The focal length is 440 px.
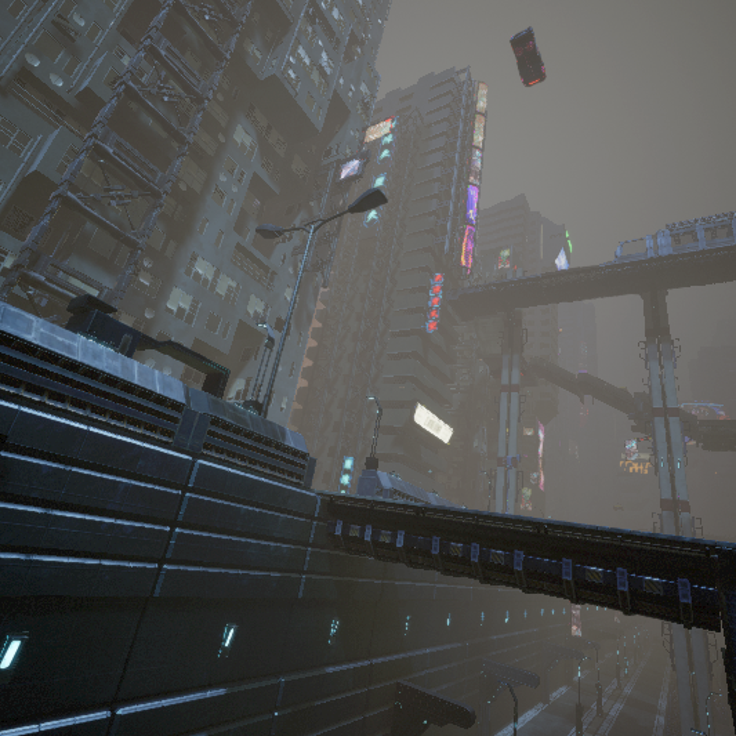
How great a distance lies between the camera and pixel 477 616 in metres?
31.3

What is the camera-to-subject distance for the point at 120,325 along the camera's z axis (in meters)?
13.8

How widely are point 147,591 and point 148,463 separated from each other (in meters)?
3.23

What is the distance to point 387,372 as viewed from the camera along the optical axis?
5255 centimetres

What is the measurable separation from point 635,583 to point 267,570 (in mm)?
11001

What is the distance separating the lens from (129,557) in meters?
11.1

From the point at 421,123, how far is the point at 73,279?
203 feet

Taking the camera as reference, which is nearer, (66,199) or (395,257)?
(66,199)

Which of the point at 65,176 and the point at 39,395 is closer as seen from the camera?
the point at 39,395

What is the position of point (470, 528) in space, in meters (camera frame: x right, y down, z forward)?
(3.26, 5.12, 14.60)

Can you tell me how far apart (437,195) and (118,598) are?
5991 cm

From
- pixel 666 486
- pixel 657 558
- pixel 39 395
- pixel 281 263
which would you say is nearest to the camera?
pixel 39 395

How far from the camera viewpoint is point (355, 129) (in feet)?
139

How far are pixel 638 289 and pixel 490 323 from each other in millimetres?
17981

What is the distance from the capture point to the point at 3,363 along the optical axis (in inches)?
365

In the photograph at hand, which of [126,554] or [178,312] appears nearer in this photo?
[126,554]

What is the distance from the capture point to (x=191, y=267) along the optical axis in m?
29.5

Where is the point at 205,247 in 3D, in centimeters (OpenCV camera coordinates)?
(-1151, -850, 3038)

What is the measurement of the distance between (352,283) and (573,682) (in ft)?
180

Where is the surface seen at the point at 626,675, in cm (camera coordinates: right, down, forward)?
(3515, 4193, 6363)

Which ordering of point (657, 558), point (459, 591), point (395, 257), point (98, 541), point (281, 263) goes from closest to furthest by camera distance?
point (98, 541), point (657, 558), point (459, 591), point (281, 263), point (395, 257)

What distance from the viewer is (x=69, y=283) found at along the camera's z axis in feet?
67.9

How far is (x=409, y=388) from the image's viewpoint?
50.0m
